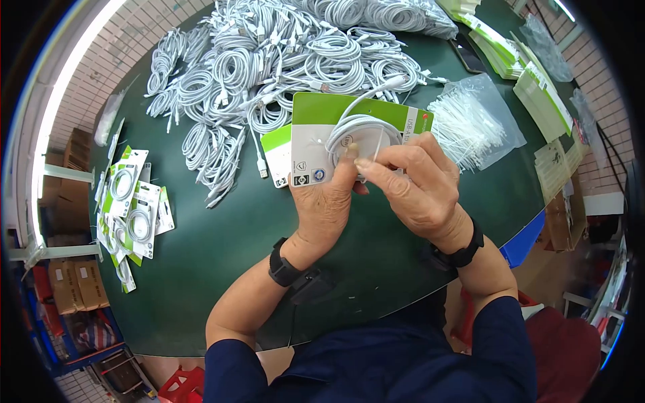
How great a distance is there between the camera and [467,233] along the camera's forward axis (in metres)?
0.224

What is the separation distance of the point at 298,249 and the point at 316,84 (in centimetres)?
26.3

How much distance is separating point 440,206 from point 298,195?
5.83 inches

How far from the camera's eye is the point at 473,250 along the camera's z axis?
22.7 centimetres

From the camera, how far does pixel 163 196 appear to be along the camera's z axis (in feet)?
1.214

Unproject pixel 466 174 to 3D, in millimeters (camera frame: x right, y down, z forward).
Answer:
(264, -67, 309)

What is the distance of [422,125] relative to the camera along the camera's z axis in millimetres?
225

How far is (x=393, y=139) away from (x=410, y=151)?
0.034m

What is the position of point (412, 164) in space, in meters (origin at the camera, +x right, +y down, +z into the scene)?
(0.077, -0.040, 0.163)

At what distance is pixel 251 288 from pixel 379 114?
278mm

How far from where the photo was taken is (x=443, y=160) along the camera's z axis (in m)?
0.164

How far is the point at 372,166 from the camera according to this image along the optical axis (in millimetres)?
186

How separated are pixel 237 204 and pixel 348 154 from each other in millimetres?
247

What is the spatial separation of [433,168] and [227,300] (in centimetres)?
31.5

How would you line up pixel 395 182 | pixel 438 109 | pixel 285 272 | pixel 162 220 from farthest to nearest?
1. pixel 162 220
2. pixel 438 109
3. pixel 285 272
4. pixel 395 182

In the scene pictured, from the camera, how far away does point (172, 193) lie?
0.387 meters

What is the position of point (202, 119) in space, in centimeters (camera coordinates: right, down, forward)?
(-24.2, -18.6, 34.3)

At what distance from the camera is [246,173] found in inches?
14.65

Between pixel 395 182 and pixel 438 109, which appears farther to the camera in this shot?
pixel 438 109

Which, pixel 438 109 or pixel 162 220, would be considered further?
pixel 162 220

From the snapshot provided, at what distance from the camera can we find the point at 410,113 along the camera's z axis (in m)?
0.214

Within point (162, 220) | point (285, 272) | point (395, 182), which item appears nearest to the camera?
point (395, 182)
